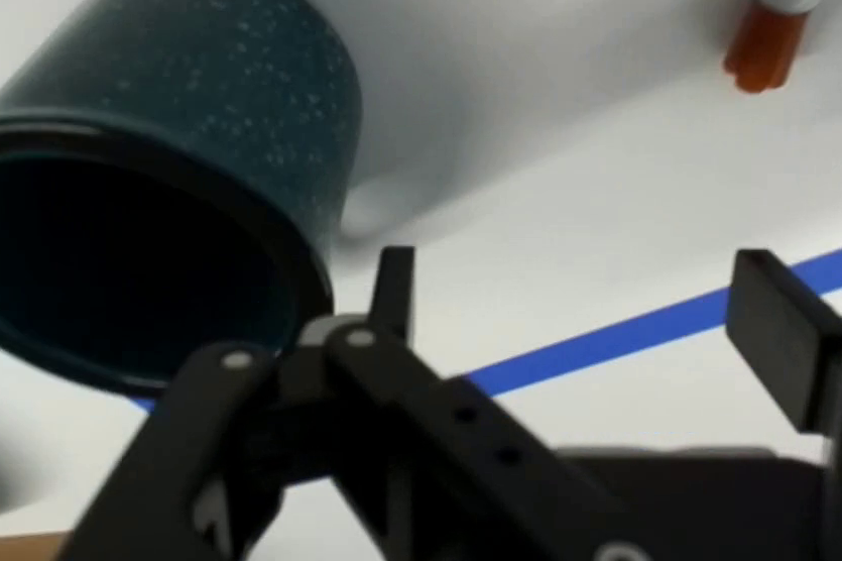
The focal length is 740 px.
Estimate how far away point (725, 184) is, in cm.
26.0
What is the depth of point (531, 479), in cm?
8.2
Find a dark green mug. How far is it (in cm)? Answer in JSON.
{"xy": [117, 214], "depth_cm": 23.1}
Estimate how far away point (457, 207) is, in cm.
27.7
